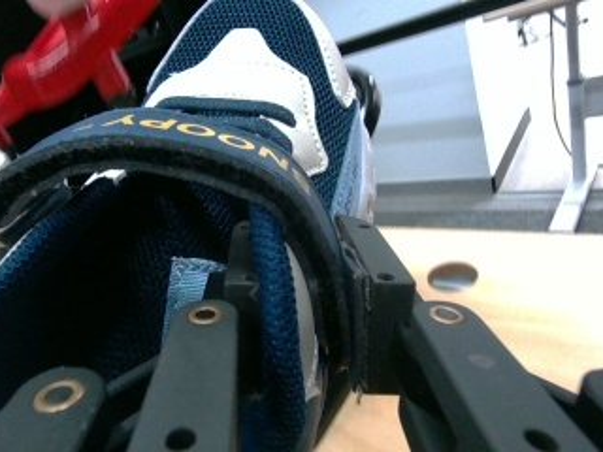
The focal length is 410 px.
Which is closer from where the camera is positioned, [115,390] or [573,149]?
[115,390]

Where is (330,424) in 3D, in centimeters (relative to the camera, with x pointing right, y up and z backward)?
(2.3, -16.0, -33.2)

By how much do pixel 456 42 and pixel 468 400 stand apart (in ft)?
5.532

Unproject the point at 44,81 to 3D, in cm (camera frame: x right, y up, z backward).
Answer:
(-12.4, 7.0, -18.7)

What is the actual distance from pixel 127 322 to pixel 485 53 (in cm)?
178.1

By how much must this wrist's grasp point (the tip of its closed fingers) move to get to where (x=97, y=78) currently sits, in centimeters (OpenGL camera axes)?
(-9.8, 7.8, -7.7)

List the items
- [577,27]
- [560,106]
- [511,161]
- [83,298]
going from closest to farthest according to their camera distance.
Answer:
[83,298], [577,27], [560,106], [511,161]

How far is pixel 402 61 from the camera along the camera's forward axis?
5.349 ft

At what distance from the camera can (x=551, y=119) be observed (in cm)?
177.3

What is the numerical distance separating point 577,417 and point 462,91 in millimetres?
1710

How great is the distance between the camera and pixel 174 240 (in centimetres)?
10.4

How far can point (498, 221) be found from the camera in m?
1.580

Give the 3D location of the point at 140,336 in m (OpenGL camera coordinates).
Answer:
(-0.041, -0.028, -0.102)

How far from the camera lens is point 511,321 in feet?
1.201

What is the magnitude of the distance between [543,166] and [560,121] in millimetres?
186

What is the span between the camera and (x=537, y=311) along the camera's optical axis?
1.202 ft

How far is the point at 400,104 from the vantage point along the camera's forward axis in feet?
5.676

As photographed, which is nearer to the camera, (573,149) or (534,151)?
(573,149)

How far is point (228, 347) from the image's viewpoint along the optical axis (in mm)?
61

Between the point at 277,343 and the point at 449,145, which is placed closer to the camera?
the point at 277,343

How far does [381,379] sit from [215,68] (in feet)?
0.335

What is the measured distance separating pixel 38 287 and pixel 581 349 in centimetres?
36.7

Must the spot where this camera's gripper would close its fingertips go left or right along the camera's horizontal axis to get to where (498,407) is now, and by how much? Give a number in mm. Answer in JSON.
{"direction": "right", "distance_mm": 25}

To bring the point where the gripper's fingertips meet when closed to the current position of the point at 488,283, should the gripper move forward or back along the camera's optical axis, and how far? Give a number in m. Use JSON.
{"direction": "forward", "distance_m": 0.301}

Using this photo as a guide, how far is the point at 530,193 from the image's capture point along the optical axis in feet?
5.463

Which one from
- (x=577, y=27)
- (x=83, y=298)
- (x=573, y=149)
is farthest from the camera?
(x=573, y=149)

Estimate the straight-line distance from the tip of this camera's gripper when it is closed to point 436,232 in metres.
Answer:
0.434
